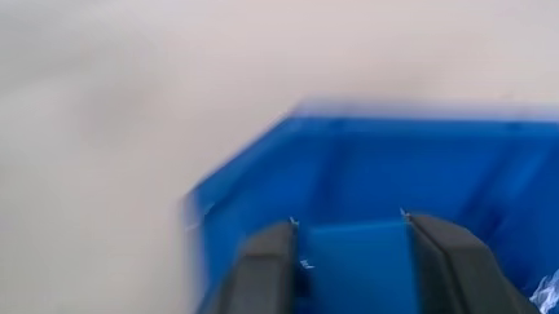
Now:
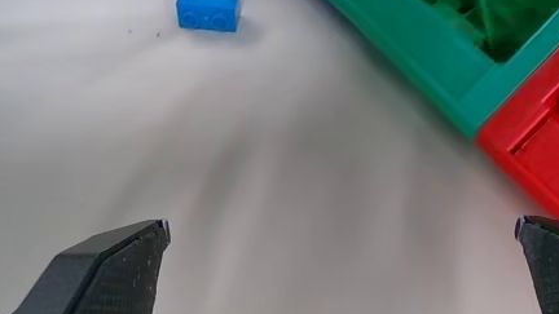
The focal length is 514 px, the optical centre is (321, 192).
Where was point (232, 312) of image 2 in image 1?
out of view
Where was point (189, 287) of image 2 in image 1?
out of view
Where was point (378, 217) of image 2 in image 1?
out of view
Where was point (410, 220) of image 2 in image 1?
out of view
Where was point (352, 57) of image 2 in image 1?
out of view
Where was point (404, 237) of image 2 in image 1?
out of view
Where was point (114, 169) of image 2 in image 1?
out of view
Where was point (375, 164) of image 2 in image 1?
out of view
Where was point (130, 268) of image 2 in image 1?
on the gripper
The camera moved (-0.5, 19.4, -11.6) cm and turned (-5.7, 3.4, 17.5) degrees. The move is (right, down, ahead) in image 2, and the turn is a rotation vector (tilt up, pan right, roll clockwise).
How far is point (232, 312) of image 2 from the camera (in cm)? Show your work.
In image 1: out of view, so can't triangulate
Depth ~ 17.0 cm
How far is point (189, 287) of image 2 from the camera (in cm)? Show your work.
In image 1: out of view, so can't triangulate
Depth ~ 17.5 cm
